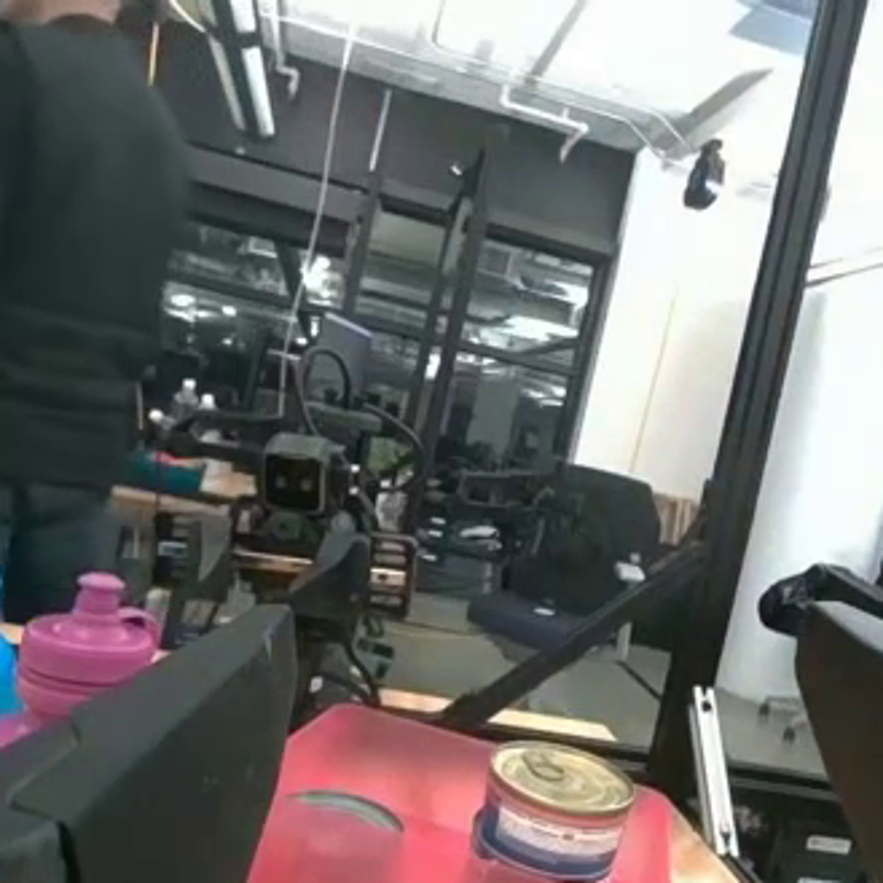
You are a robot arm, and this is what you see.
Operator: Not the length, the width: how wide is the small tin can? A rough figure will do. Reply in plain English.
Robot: Best guess: 8 cm.
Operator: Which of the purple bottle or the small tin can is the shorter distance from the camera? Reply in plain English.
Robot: That's the purple bottle.
